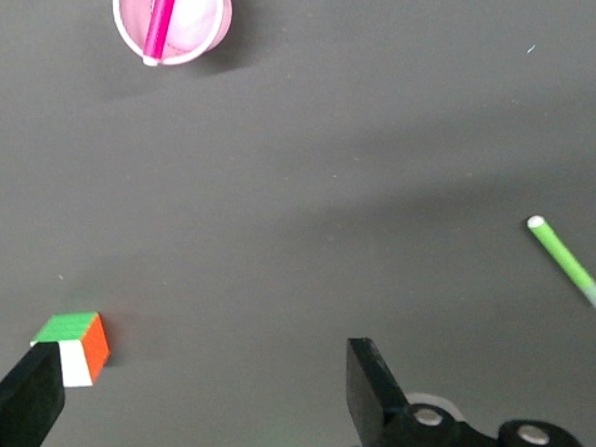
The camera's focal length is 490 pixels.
How much up-down offset separates the pink cup from the TCP's approach line in the tool frame? Answer: 203 millimetres up
If the end effector travels 500 millimetres straight along where it's pointed, does it stop short of the pink cup? True or false? Answer: false
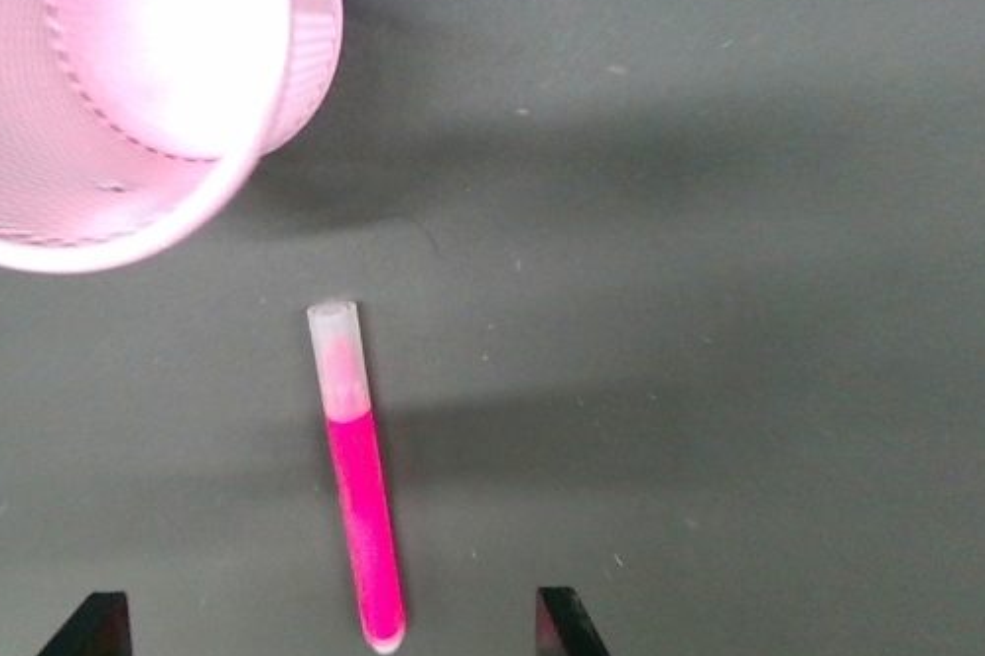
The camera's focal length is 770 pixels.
How much up-down offset separates the pink marker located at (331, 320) from the TCP's approach line in the tool frame? Answer: 67 millimetres up
If the end effector travels 30 millimetres straight along where it's pointed, does it stop short of the pink marker? True or false? Answer: true
